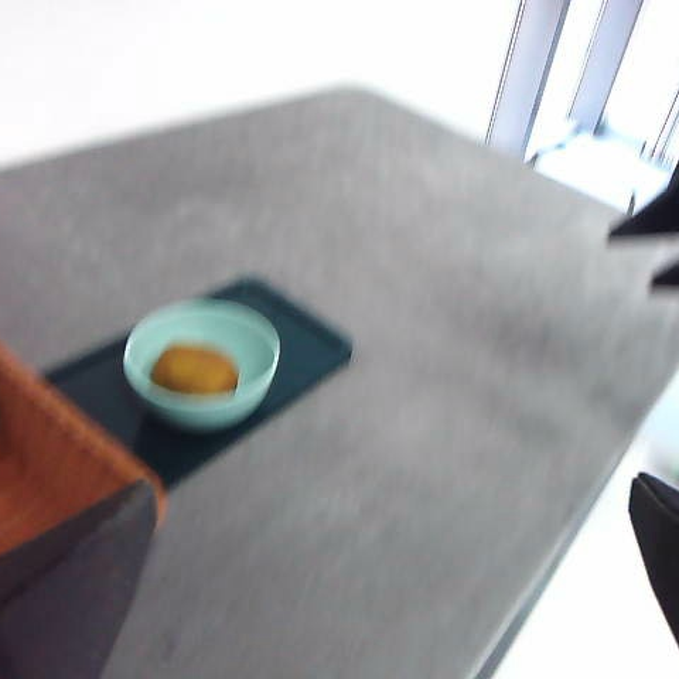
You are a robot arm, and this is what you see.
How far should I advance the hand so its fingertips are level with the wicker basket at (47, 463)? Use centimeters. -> Approximately 29.1 centimeters.
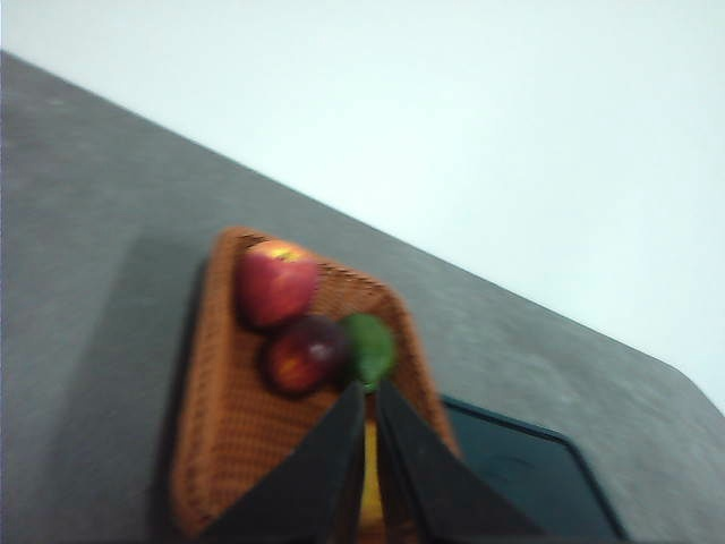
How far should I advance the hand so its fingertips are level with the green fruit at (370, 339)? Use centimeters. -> Approximately 27.5 centimeters.
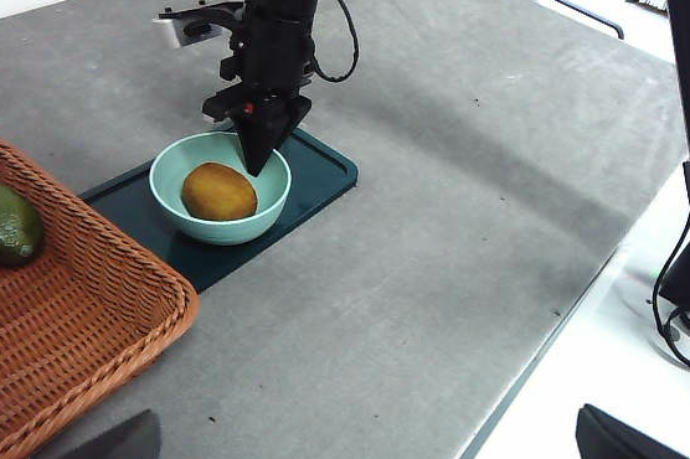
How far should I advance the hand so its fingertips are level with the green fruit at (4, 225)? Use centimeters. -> Approximately 31.6 centimeters.
